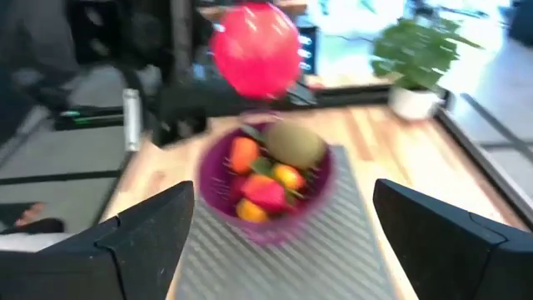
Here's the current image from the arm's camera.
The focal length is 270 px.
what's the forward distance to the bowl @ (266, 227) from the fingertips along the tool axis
roughly 0.11 m
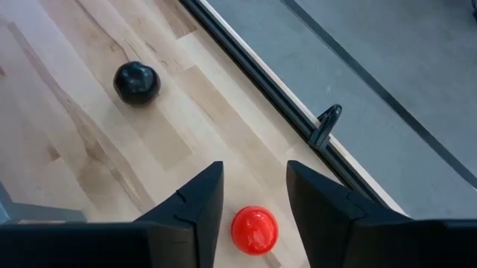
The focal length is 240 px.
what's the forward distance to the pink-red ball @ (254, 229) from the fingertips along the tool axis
roughly 0.12 m
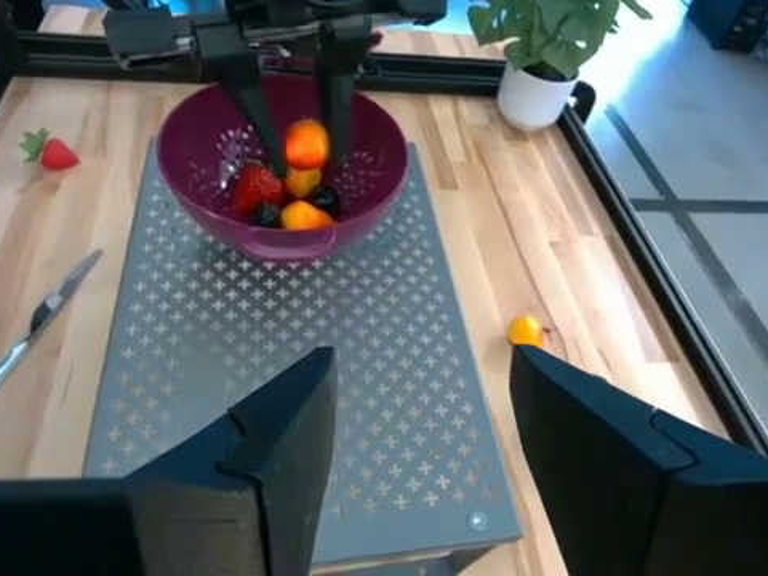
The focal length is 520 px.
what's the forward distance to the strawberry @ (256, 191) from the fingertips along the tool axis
roughly 0.25 m
